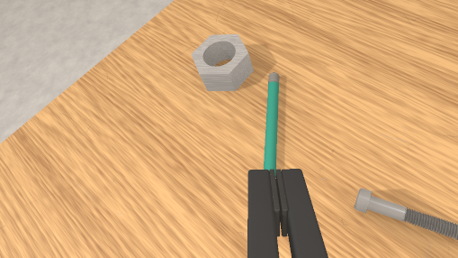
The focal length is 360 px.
Input: Tell me which way, left or right, the TCP should go for the nut.
Output: Left
Input: Tell me which way, left or right, the TCP should go for the bolt.
Output: Right
Input: Tell me which way, left or right, the TCP should go for pixel [103, 170].
Output: Left
Input: How deep is the pen relative to the fingertips, in the gripper's pointing direction? Roughly is fine. Say it as you would aloud.
Output: Seventy-six millimetres
